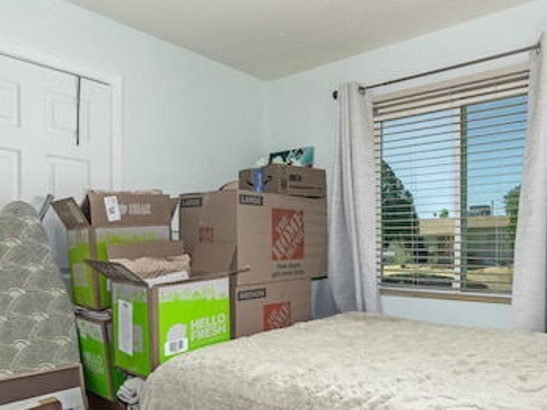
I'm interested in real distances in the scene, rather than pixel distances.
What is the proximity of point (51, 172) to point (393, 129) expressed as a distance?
6.66 feet

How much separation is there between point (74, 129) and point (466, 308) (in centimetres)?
241

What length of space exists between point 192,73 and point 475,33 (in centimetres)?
179

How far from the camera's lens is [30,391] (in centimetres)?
184

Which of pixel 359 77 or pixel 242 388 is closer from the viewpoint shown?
pixel 242 388

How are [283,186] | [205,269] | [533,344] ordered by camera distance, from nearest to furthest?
[533,344]
[205,269]
[283,186]

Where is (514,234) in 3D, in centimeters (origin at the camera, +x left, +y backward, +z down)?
(-133, -244, 16)

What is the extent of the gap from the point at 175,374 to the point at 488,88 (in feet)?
7.34

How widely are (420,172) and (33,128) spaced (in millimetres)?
2171

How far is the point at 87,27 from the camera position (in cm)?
278

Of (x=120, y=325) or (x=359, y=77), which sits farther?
(x=359, y=77)

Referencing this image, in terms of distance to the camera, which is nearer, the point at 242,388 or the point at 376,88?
the point at 242,388

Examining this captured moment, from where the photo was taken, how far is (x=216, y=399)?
148 cm

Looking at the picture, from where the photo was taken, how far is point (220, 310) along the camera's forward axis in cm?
212

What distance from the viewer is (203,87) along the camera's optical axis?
3.34 metres

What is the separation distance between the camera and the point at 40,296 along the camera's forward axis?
7.03ft

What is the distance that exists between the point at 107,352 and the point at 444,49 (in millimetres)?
2473

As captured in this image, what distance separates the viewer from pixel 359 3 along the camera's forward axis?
8.37 ft

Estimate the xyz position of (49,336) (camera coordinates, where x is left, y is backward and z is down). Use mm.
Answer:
(974, -2099, 588)

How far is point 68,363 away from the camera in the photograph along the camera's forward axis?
6.83ft

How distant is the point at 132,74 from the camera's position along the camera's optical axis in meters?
2.96

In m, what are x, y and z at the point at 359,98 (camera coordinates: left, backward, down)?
(-0.57, -3.07, -0.68)

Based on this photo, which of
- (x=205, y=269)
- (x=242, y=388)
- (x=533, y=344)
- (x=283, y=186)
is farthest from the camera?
(x=283, y=186)
